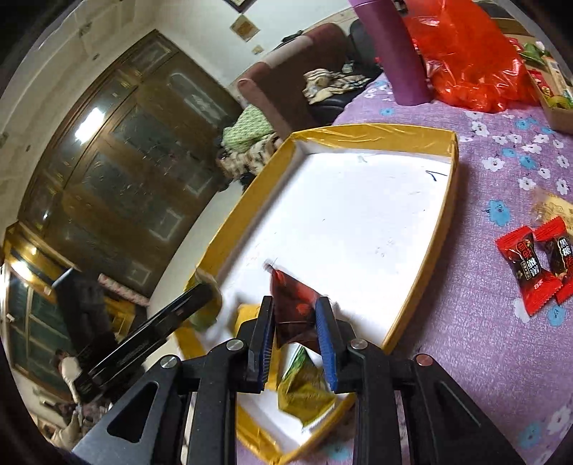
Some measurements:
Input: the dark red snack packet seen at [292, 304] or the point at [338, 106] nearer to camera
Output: the dark red snack packet seen at [292, 304]
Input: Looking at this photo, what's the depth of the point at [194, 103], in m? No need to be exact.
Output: approximately 2.3 m
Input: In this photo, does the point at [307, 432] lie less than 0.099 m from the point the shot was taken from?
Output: no
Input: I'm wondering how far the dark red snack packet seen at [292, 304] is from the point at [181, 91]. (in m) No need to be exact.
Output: approximately 3.3 m
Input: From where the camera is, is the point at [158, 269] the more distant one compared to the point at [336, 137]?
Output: yes
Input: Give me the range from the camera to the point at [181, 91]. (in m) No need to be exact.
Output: approximately 2.1 m
